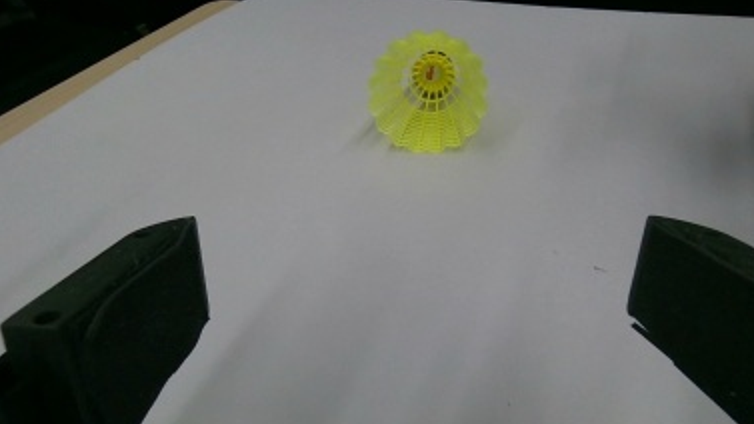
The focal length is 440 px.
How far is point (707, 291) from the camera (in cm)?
6.9
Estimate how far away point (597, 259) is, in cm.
19.2
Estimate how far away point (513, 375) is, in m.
0.16
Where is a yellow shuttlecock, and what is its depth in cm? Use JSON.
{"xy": [427, 105], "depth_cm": 24.9}
